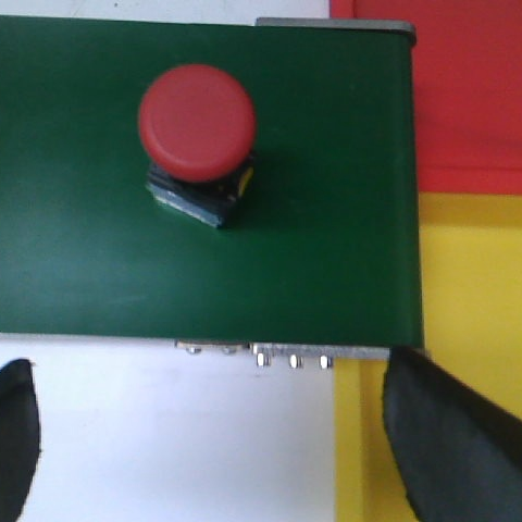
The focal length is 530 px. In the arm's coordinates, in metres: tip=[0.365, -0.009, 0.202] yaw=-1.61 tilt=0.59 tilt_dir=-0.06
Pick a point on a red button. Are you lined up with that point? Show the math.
Red button: pixel (196, 122)
Going straight down, the gripper lands at: (213, 383)
Gap right in the picture ≈ -0.005 m
Gap up in the picture ≈ 0.086 m
Picture right, in the arm's axes = (cos(yaw), sin(yaw)) = (cos(-1.61), sin(-1.61)) = (-0.039, -0.999)
Picture up, in the arm's axes = (-sin(yaw), cos(yaw)) = (0.999, -0.039)
Move = gap right × picture right + gap up × picture up = -0.005 × (-0.039, -0.999) + 0.086 × (0.999, -0.039) = (0.086, 0.002) m
Target = tip + move = (0.365, -0.009) + (0.086, 0.002) = (0.451, -0.007) m
Length of the move = √(0.086² + 0.002²) = 0.086 m
Lined up (within 0.02 m)? 0.086 ≥ 0.02, so no
